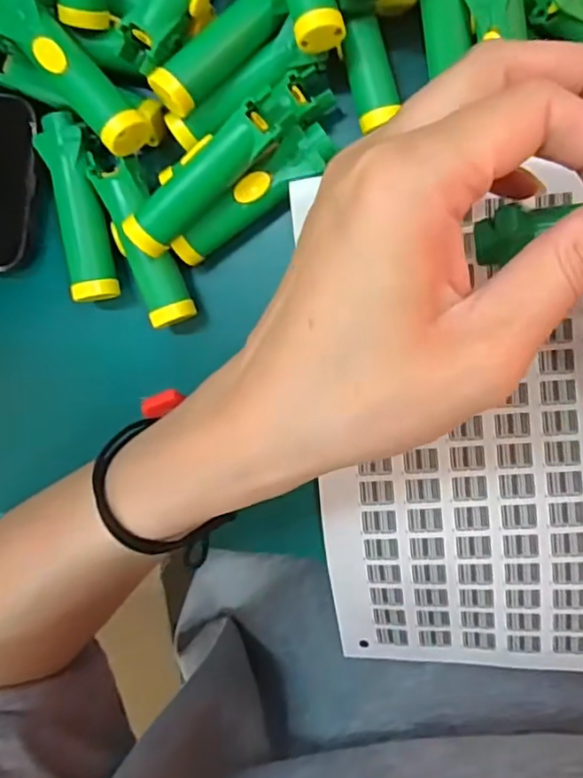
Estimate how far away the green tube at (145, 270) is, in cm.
25.4
